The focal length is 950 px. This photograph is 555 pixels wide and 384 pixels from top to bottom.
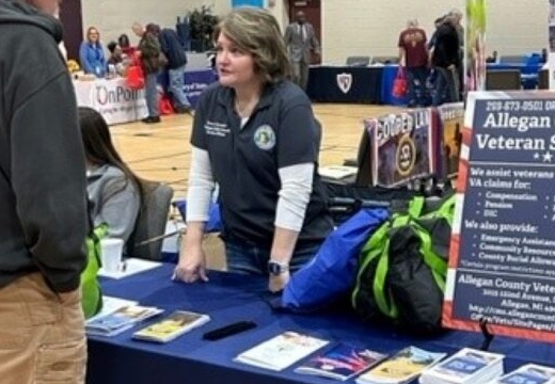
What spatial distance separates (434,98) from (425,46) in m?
0.71

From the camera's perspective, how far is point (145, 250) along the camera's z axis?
3002 mm

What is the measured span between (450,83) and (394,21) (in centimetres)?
319

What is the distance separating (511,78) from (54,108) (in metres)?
8.57

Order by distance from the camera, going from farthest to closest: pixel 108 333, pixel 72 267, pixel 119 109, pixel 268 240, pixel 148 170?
1. pixel 119 109
2. pixel 148 170
3. pixel 268 240
4. pixel 108 333
5. pixel 72 267

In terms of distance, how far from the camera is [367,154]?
3.85m

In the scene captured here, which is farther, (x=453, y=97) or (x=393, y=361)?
(x=453, y=97)

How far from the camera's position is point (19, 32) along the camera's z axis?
1543 mm

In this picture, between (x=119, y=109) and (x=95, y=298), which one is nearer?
(x=95, y=298)

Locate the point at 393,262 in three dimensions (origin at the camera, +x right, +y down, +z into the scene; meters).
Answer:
(0.24, 0.15, 1.97)

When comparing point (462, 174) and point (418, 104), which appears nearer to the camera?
point (462, 174)

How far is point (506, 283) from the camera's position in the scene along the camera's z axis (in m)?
1.81

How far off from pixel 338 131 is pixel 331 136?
43cm

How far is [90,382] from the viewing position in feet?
6.80

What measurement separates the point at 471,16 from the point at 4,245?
2437 millimetres

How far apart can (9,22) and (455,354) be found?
1.02 m

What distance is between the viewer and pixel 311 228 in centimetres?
249

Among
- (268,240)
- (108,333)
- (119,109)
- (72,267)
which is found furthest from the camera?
(119,109)

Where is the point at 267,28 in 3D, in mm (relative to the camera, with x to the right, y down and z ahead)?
(-25, -400, 2303)

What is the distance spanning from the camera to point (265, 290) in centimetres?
238

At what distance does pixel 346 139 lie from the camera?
9866mm

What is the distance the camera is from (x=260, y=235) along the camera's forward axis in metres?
2.45

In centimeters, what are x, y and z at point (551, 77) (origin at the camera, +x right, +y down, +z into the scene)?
(121, -51, 419)
